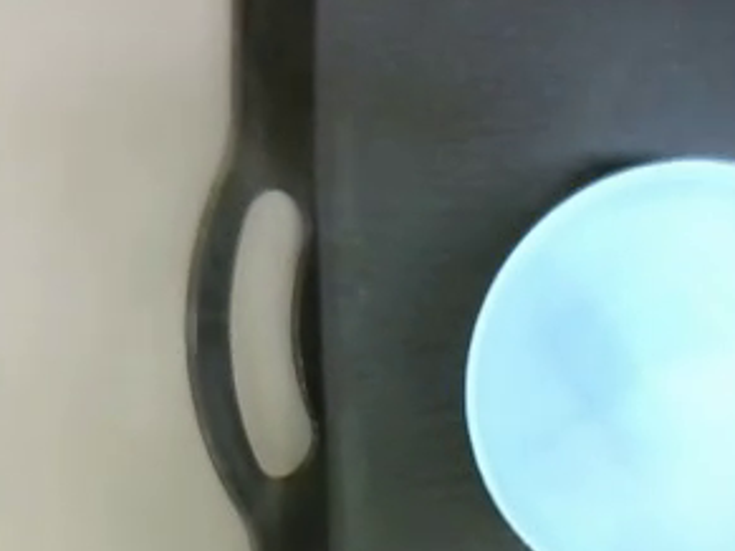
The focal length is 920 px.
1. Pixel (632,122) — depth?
26.6 cm
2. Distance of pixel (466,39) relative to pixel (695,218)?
8.6 cm
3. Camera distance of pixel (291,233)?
27.3 cm
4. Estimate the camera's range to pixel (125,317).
27.6 cm
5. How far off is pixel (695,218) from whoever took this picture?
25.8 cm
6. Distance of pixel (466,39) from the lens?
26.5 cm
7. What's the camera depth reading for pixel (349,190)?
27.1 cm
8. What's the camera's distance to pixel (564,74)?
26.6 cm
